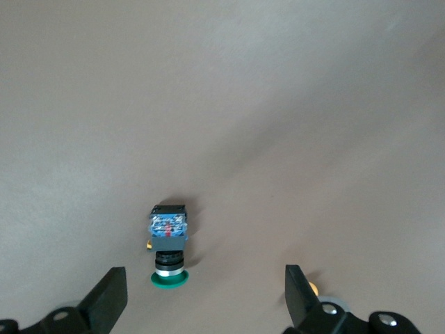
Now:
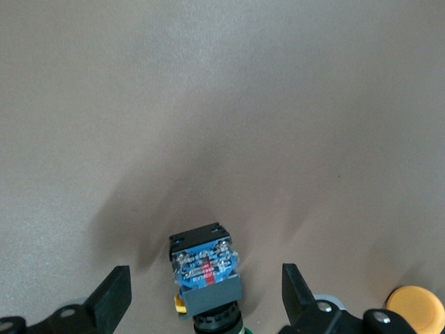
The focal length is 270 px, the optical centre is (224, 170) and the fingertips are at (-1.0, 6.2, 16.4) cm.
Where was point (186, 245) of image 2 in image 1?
[160, 212]
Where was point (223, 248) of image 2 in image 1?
[179, 219]
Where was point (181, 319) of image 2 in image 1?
[148, 251]
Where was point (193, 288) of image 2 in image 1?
[157, 236]
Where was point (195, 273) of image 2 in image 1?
[160, 228]
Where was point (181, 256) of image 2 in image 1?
[155, 217]
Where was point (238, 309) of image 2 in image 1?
[181, 256]
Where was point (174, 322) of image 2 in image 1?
[144, 252]
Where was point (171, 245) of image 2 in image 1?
[152, 210]
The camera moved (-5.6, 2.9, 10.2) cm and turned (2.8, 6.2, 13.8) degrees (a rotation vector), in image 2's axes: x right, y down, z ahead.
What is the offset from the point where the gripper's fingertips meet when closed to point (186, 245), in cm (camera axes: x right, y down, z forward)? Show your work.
In image 1: (160, 212)
Lens distortion: small
Corrected for the turn = (160, 212) rotated by (-2.8, -6.2, -13.8) degrees = (142, 245)
Shift in x = 142 - 186 = -44 px
Pixels from centre = 142 - 224 = -82 px
Depth = (focal length * move right - pixels from centre * move ahead) / shift = (270 * (-5.6) - (-82) * 10.2) / (-44) = (-1512 - (-836.4)) / (-44) = -675.6 / (-44) = 15.4 cm
Right of the camera = (x - centre x) * depth / focal length = (186 - 224) * 15.4 / 270 = -2.2 cm
Down from the camera = (y - centre y) * depth / focal length = (245 - 170) * 15.4 / 270 = 4.3 cm
Offset = (right, down, depth) - fingertips = (-2.2, 4.3, 15.4) - (-1.0, 6.2, 16.4) = (-1.2, -1.9, -1.0) cm
Between the fingers? no
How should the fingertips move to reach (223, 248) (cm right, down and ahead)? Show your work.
In image 1: (179, 219)
Lens distortion: small
Corrected for the turn = (179, 219) rotated by (-2.8, -6.2, -13.8) degrees = (163, 247)
Shift in x = 163 - 223 = -60 px
Pixels from centre = 163 - 224 = -61 px
Depth = (focal length * move right - pixels from centre * move ahead) / shift = (270 * (-5.6) - (-61) * 10.2) / (-60) = (-1512 - (-622.2)) / (-60) = -889.8 / (-60) = 14.8 cm
Right of the camera = (x - centre x) * depth / focal length = (223 - 224) * 14.8 / 270 = -0.1 cm
Down from the camera = (y - centre y) * depth / focal length = (248 - 170) * 14.8 / 270 = 4.3 cm
Offset = (right, down, depth) - fingertips = (-0.1, 4.3, 14.8) - (-1.0, 6.2, 16.4) = (0.9, -1.9, -1.6) cm
Between the fingers? no
